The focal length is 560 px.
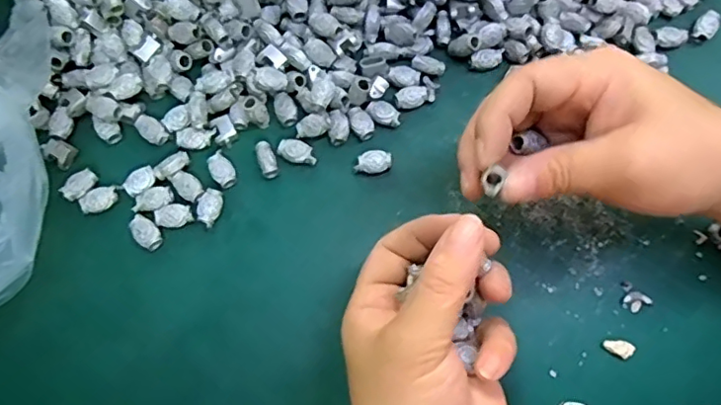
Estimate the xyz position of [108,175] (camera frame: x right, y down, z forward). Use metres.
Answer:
(-0.142, -0.015, 0.318)

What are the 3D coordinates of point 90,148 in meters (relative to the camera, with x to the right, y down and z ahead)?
(-0.154, -0.031, 0.322)

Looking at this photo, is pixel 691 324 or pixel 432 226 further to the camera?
pixel 691 324

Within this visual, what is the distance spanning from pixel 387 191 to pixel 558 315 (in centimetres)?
11.4

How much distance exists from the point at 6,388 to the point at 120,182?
12.0 cm

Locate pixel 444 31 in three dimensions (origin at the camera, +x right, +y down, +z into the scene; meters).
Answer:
(0.050, -0.102, 0.336)

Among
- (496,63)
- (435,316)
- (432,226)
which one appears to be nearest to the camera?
(435,316)

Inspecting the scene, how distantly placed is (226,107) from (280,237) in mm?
82

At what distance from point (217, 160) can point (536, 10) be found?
0.21 metres

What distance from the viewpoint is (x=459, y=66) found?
340 mm

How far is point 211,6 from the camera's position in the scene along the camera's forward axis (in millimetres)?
325

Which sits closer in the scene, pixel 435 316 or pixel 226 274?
pixel 435 316

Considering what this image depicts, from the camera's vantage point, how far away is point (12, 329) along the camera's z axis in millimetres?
292

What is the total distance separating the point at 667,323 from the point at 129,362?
0.931 ft

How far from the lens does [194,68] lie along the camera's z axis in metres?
0.33

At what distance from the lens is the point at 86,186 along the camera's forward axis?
309 mm

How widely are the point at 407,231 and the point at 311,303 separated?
0.257 ft

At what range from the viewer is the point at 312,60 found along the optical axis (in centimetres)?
32.2

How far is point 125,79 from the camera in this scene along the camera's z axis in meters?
0.32

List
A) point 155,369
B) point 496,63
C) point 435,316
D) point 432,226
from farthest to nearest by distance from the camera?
point 496,63
point 155,369
point 432,226
point 435,316

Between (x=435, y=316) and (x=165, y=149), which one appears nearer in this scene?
(x=435, y=316)

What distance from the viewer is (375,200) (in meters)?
0.32

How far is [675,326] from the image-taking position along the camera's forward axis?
29.8 centimetres
